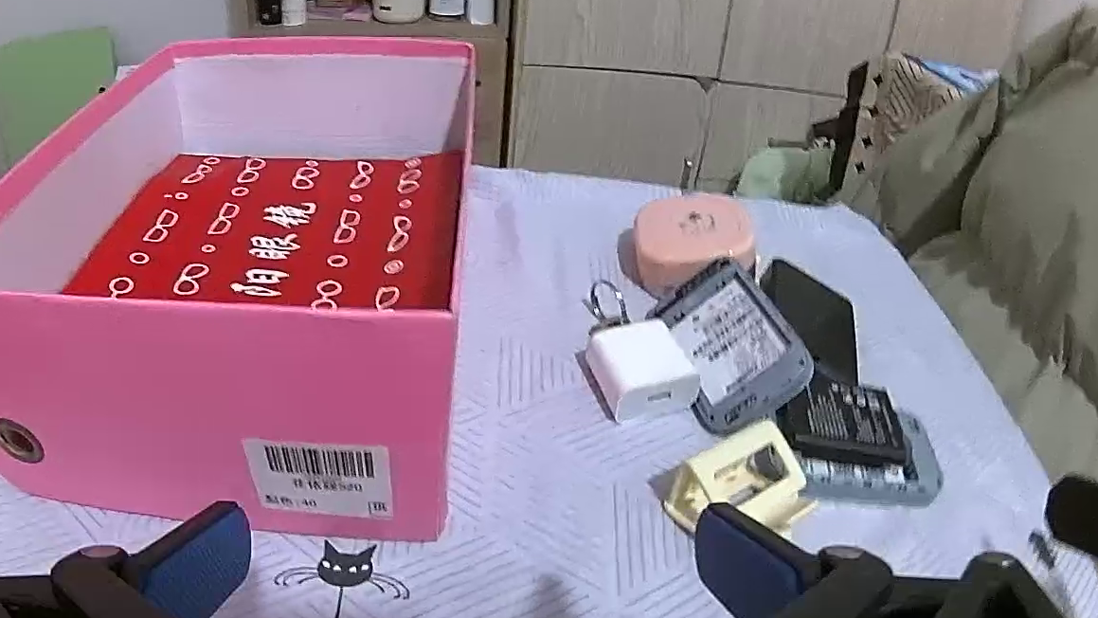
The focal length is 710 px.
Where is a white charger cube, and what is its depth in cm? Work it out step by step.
Location: (643, 376)
Opposite edges: (631, 323), (654, 416)
Size in pixels = sqrt((654 - 631)^2 + (416 - 323)^2) = 96 px
Physical size: about 4.7 cm
Distance from the camera = focal length * physical size / size in pixels = 710 * 4.7 / 96 = 34.8 cm
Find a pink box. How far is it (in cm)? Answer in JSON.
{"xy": [137, 402], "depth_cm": 22.3}
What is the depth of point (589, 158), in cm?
128.2
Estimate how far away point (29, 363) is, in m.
0.212
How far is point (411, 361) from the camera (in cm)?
20.6
